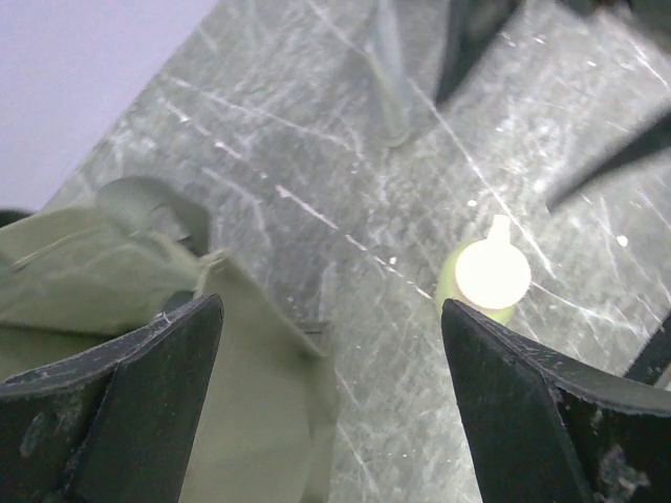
| claw tip to the translucent grey tube distance | 0.310 m |
| the canvas bag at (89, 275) depth from viewpoint | 0.287 m |
| the canvas bag side relative to gripper (left/right) | left |
